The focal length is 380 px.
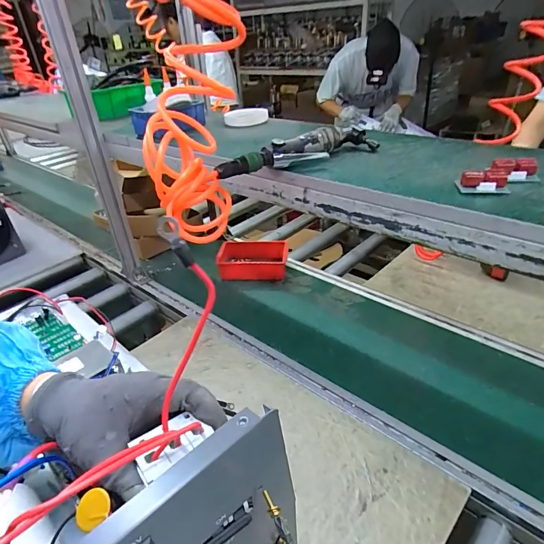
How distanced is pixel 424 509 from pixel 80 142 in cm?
105.1

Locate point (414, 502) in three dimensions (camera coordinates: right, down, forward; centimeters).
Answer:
(21.2, 34.3, 54.3)

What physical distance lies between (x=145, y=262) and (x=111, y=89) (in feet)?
1.491

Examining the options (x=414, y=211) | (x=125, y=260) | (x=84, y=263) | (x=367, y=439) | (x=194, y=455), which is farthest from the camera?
(x=84, y=263)

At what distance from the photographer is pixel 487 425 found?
2.129 feet

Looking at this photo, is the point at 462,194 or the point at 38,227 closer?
the point at 462,194

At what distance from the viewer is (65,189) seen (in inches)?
69.66

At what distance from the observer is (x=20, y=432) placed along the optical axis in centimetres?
28.8

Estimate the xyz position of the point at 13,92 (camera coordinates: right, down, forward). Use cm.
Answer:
(-99.8, -68.4, 154.3)

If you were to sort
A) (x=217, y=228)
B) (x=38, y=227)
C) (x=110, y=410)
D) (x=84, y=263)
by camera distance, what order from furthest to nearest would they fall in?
(x=38, y=227), (x=84, y=263), (x=217, y=228), (x=110, y=410)

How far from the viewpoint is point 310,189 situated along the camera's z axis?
1.941ft

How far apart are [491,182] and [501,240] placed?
0.087 metres

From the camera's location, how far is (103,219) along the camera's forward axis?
137.9cm

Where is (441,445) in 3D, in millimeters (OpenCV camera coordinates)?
(282, 290, 618)

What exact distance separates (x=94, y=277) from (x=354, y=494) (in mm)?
982

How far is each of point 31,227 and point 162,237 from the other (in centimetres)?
62.7

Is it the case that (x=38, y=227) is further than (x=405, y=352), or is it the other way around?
(x=38, y=227)

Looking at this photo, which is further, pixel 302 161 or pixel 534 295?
pixel 534 295

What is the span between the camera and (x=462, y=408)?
682 mm

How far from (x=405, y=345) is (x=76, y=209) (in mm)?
1377

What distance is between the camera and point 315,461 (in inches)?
23.90

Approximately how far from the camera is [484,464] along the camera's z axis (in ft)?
1.933

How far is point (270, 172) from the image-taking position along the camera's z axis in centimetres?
62.0
